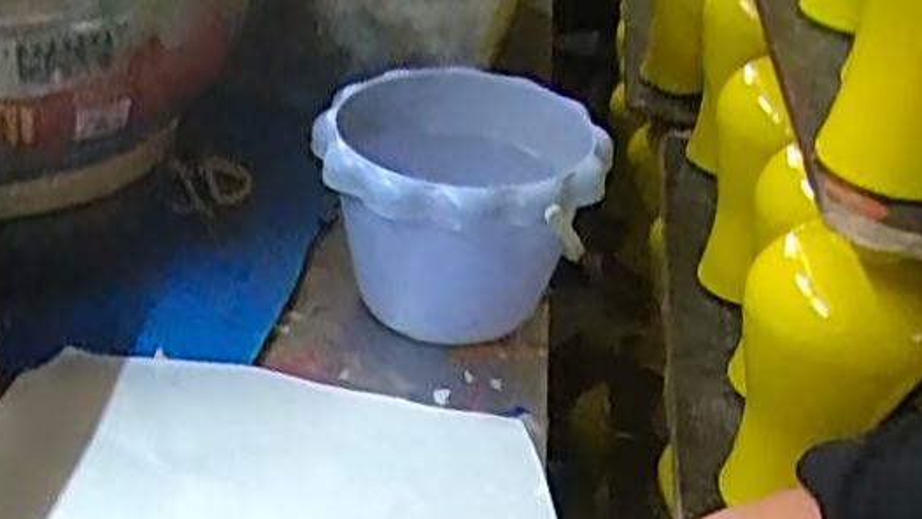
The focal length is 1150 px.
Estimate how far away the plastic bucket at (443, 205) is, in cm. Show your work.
Endpoints: (310, 147), (613, 147)
Actual span ≈ 18.2 cm
Span in the image = 613 − 310 = 303 px
Depth = focal length × actual span ÷ span in the image = 1150 × 18.2 ÷ 303 = 69.1 cm
